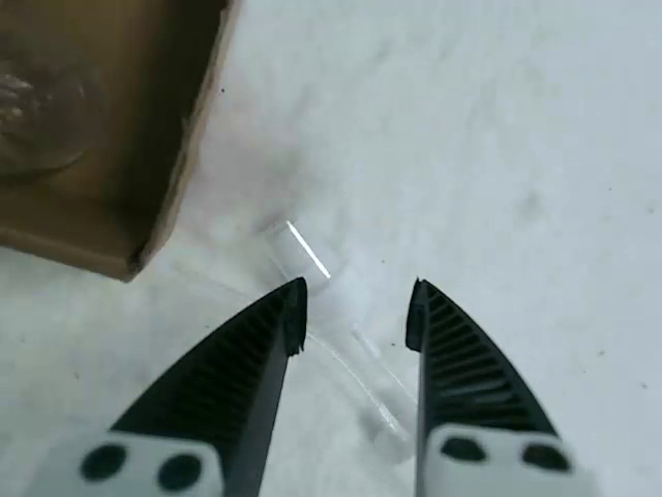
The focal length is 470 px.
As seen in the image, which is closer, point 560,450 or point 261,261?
point 560,450

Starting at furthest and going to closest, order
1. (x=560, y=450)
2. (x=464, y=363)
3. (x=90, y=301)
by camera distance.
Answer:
1. (x=90, y=301)
2. (x=464, y=363)
3. (x=560, y=450)

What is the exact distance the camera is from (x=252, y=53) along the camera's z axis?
16.2 cm

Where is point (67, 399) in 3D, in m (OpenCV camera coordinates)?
(-0.095, 0.053, 0.164)

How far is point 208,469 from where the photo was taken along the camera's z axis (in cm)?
7.3

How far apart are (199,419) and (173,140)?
0.103 m

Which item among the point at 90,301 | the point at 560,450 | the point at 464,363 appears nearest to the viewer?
the point at 560,450

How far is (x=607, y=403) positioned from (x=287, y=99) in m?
0.184

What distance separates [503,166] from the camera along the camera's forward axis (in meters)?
0.182

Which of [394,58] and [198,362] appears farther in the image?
[394,58]

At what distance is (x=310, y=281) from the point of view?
17.4cm

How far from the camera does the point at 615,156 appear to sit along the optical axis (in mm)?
190

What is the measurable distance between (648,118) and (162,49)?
0.618 ft

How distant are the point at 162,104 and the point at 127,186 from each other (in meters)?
0.030

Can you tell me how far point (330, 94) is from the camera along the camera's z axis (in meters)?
0.168

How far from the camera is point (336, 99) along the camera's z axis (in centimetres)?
16.9

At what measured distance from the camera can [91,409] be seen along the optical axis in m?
0.165

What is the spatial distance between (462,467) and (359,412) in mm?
115

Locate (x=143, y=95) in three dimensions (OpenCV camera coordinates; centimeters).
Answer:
(-6.4, -5.0, 15.4)

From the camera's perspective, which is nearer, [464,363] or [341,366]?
[464,363]

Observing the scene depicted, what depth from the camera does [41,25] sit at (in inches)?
5.68

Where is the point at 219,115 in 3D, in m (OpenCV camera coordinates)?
(-0.042, -0.046, 0.162)

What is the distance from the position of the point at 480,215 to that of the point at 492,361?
0.091 m
